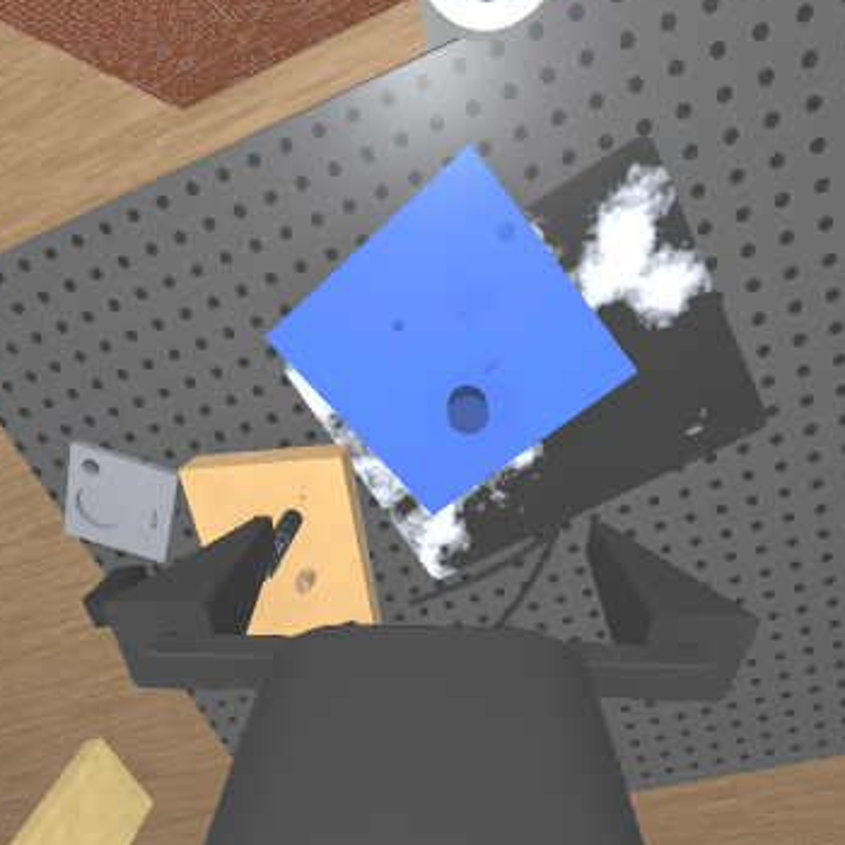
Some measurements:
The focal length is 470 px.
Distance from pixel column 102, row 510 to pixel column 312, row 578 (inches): 8.3
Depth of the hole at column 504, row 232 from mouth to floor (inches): 0.4
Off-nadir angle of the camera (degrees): 21
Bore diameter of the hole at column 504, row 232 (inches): 0.5
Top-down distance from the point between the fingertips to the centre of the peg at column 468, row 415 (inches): 1.2
